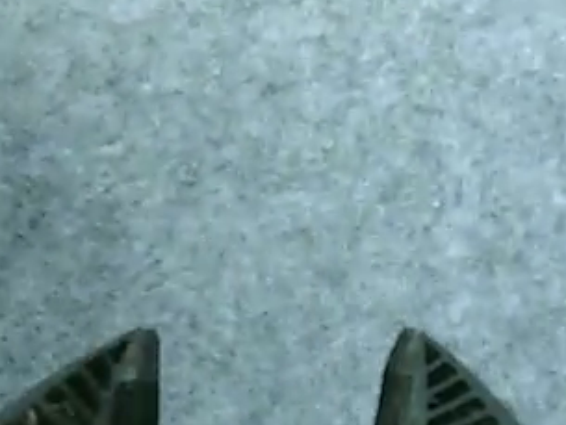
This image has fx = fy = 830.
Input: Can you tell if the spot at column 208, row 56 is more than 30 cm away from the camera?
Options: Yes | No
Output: No
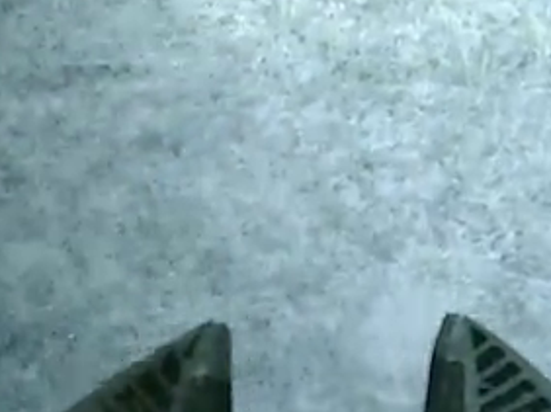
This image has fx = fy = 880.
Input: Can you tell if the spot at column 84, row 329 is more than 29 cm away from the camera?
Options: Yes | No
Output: No
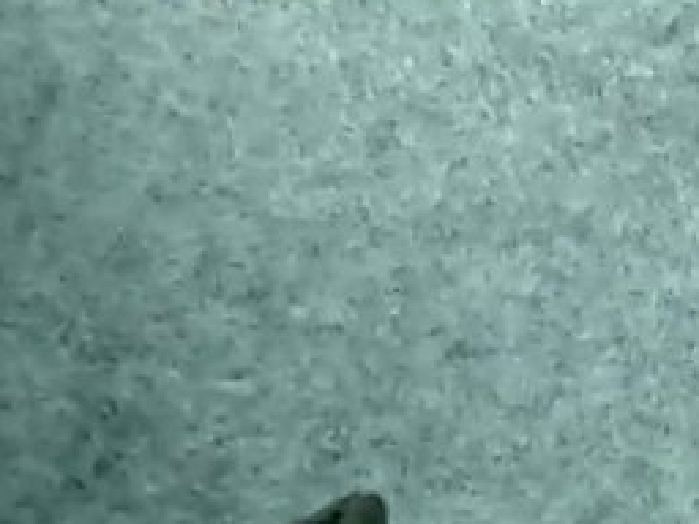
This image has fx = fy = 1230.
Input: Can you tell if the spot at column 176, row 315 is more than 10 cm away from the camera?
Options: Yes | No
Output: Yes
